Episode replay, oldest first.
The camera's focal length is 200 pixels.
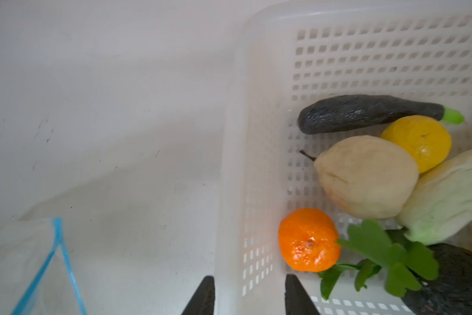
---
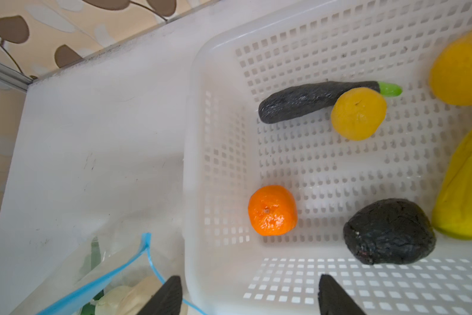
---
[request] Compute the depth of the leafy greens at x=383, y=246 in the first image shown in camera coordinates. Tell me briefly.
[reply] Roughly 13.4 centimeters.
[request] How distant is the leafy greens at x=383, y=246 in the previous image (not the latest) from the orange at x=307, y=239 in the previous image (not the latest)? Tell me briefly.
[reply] 6.2 centimeters or so.
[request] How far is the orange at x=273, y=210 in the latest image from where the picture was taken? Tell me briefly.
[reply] That's 22.1 centimeters.
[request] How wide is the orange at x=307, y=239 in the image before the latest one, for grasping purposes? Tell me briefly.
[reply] Maybe 5.6 centimeters.
